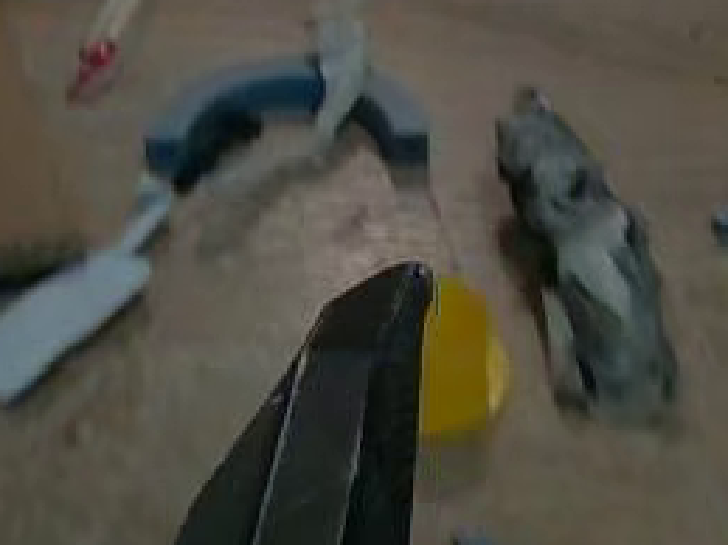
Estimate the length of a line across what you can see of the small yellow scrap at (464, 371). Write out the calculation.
Real size ~ 3.0 cm
Edges: (462, 440), (467, 286)
Size in the image = sqrt((467 - 462)**2 + (440 - 286)**2) = 154 px
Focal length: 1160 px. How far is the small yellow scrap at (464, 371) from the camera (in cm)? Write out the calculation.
Distance from the camera = focal length * real size / size in the image = 1160 * 3.0 / 154 = 22.6 cm
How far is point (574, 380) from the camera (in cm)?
23.7
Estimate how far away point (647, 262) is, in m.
0.248
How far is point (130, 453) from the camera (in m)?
0.217
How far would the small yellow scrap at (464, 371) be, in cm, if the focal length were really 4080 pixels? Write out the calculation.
Distance from the camera = focal length * real size / size in the image = 4080 * 3.0 / 154 = 79.5 cm
